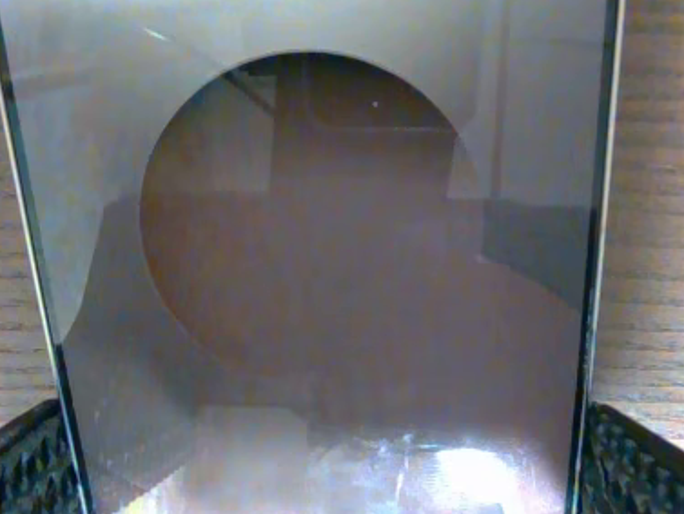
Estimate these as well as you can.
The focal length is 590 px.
Q1. Let me know the depth of the phone located at (305,75).
A1. 0.074 m.

Q2. Could you tell me the side and height adjustment to line the gripper up with the phone located at (305,75)?
A2. Left: 0.004 m; up: 0.057 m.

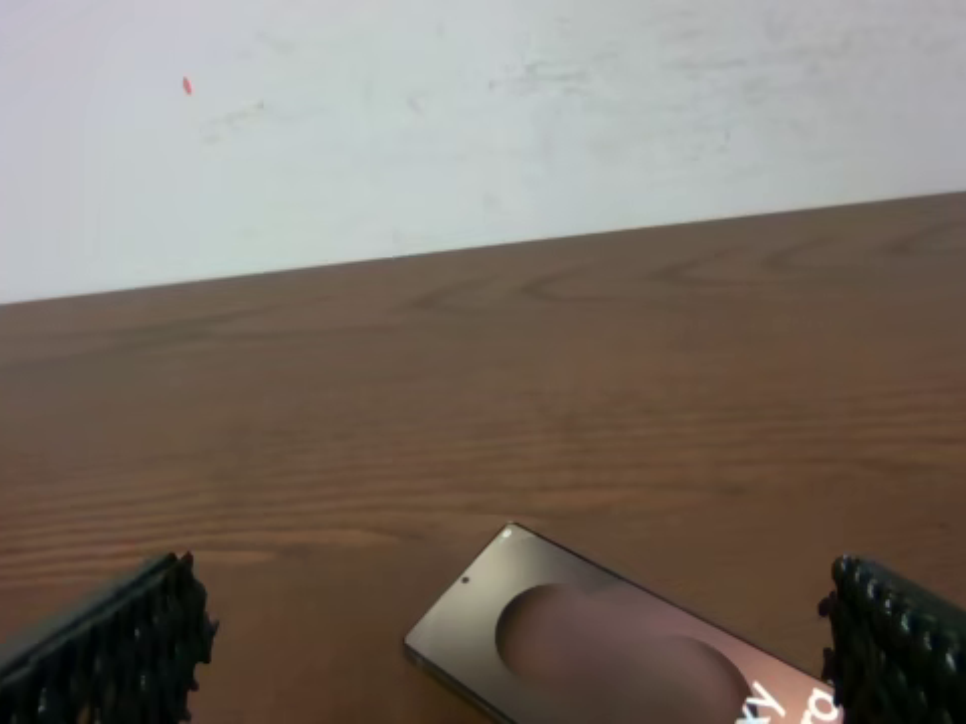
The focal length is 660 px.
Q3. Let me know the depth of the phone located at (546,636).
A3. 0.263 m.

Q4. Could you tell me the side and height adjustment to line the gripper up with the phone located at (546,636)?
A4. Right: 0.008 m; down: 0.143 m.

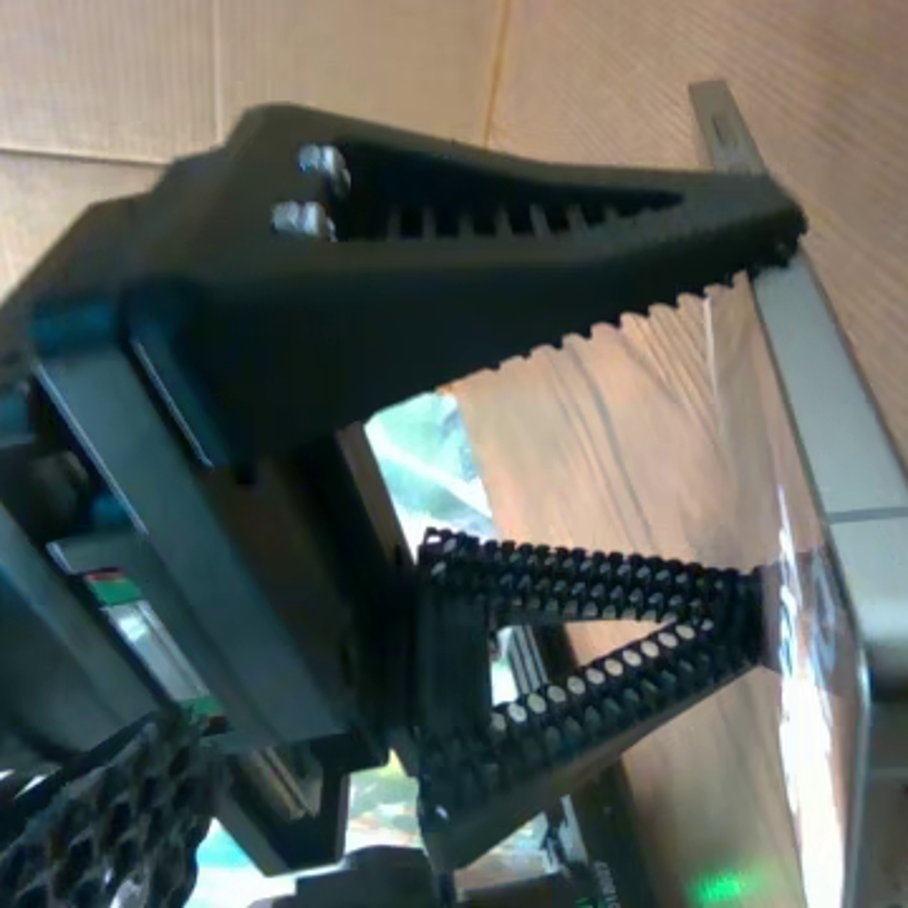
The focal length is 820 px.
Q5. Let me know the depth of the phone located at (873,657).
A5. 0.056 m.

Q6. Could you tell me the side and height adjustment to line the gripper up with the phone located at (873,657)?
A6. Right: 0.023 m; up: 0.035 m.

